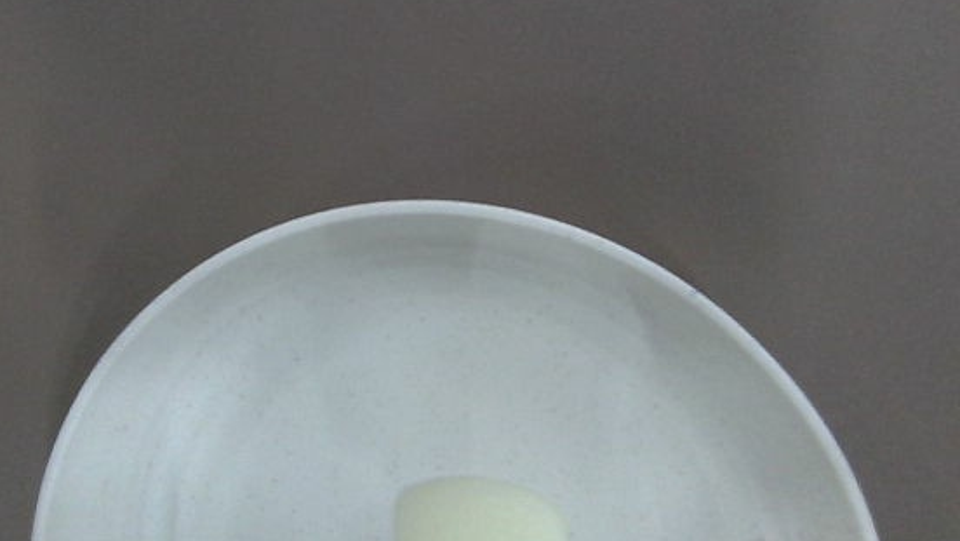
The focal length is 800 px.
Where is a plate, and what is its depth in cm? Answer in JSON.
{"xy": [362, 352], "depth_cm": 20.7}
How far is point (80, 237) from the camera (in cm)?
22.1
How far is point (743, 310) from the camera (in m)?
0.198
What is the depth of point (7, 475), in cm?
22.7
